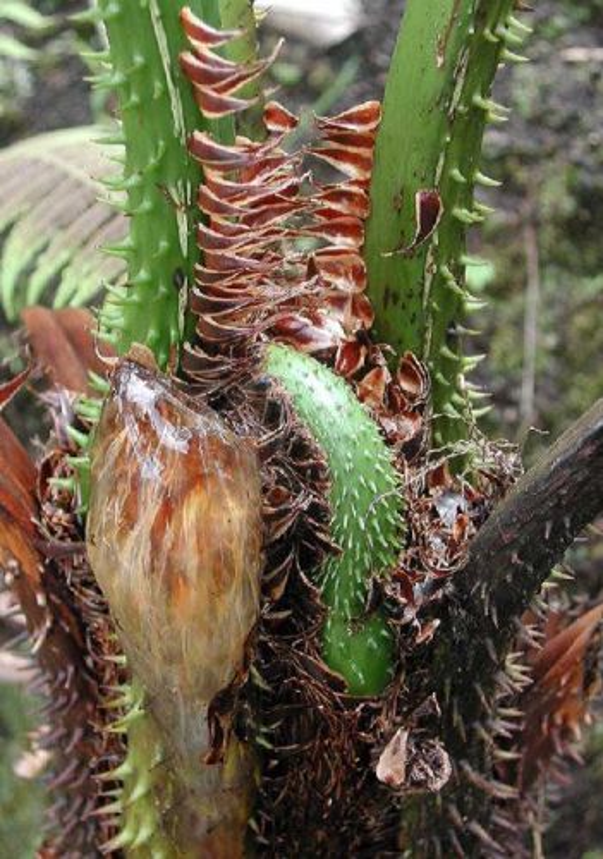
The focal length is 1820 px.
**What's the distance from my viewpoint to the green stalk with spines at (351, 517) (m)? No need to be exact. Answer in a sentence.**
As far as I can tell, the green stalk with spines at (351, 517) is 0.82 m from the camera.

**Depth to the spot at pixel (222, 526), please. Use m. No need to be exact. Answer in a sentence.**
From the lens, the spot at pixel (222, 526) is about 0.74 m away.

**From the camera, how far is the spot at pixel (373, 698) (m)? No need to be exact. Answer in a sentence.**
From where the picture was taken, the spot at pixel (373, 698) is about 0.84 m away.

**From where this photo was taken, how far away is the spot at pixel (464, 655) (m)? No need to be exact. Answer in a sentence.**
The camera sees the spot at pixel (464, 655) at a depth of 0.82 m.

